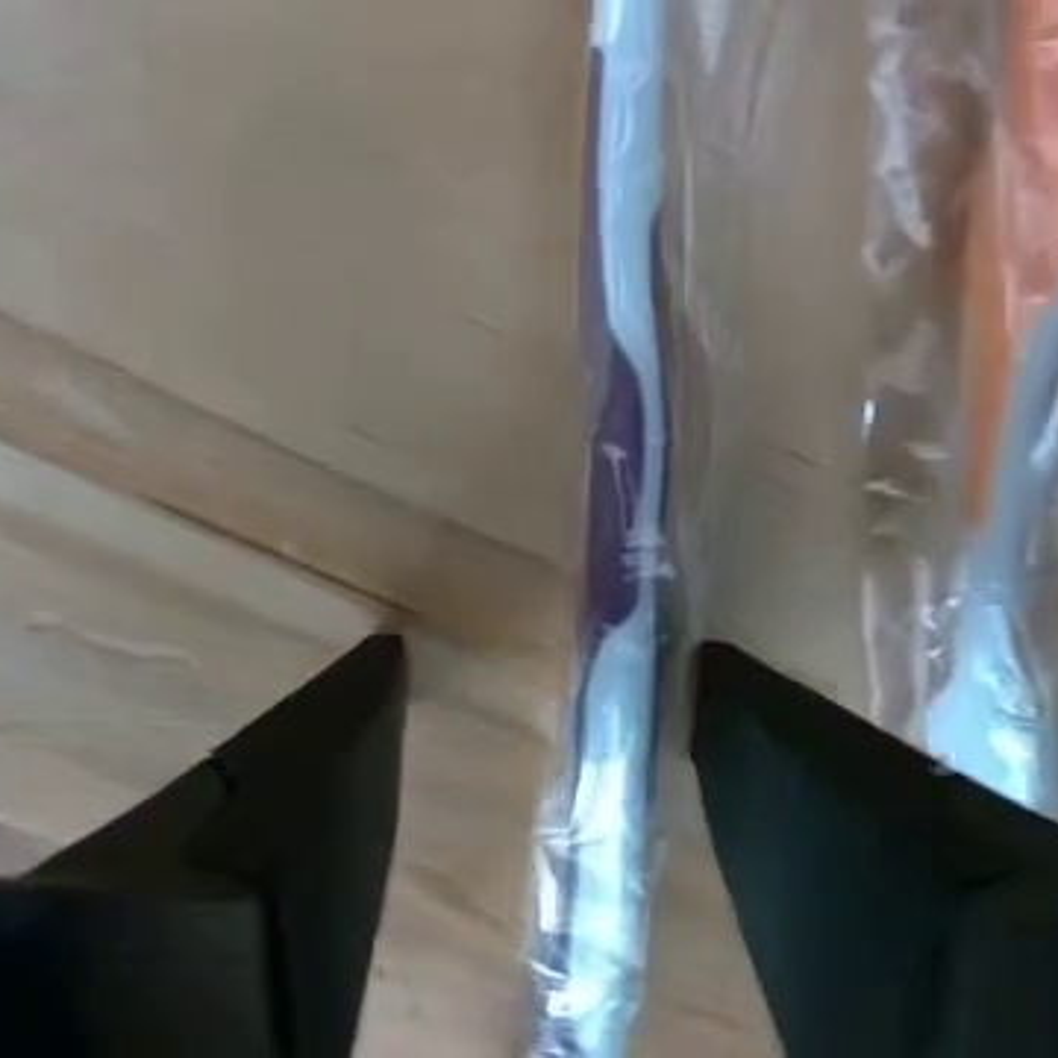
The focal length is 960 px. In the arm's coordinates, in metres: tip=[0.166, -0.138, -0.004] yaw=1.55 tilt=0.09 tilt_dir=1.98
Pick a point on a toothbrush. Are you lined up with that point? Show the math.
Toothbrush: at (601, 803)
Spot straight below the gripper: (556, 703)
Error right in the image ≈ 0.005 m
Error up in the image ≈ -0.012 m
Image right, in the arm's axes = (cos(yaw), sin(yaw)) = (cos(1.55), sin(1.55)) = (0.021, 1.000)
Image up, in the arm's axes = (-sin(yaw), cos(yaw)) = (-1.000, 0.021)
Move = error right · image right + error up · image up = 0.005 · (0.021, 1.000) + (-0.012) · (-1.000, 0.021) = (0.012, 0.005) m
Target = tip + move = (0.166, -0.138) + (0.012, 0.005) = (0.178, -0.133) m
Length of the move = √(0.012² + 0.005²) = 0.013 m
Lined up (within 0.02 m)? 0.013 < 0.02, so yes
